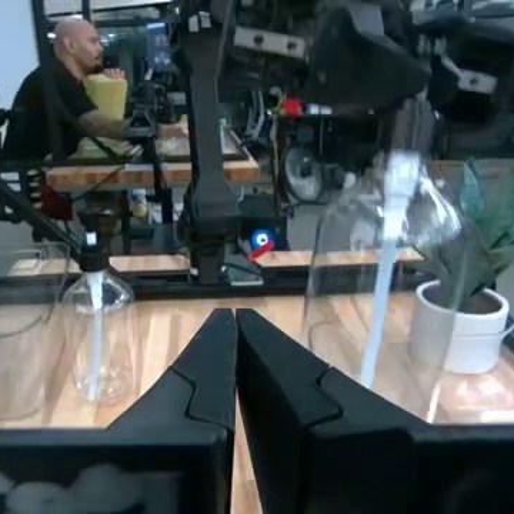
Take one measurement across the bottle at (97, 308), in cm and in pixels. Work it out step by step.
Real size ≈ 7.1 cm
Edge pixels: (63, 312), (133, 304)
Size in pixels = √((133 − 63)² + (312 − 304)²) = 70 px
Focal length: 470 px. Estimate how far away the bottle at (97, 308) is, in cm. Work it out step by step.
Distance from the camera = focal length × real size ÷ size in pixels = 470 × 7.1 ÷ 70 = 47.7 cm
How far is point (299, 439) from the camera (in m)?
0.064
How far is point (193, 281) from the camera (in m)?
0.732
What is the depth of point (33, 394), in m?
0.480
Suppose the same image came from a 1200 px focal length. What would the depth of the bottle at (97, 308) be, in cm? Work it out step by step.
Distance from the camera = focal length × real size ÷ size in pixels = 1200 × 7.1 ÷ 70 = 121.7 cm
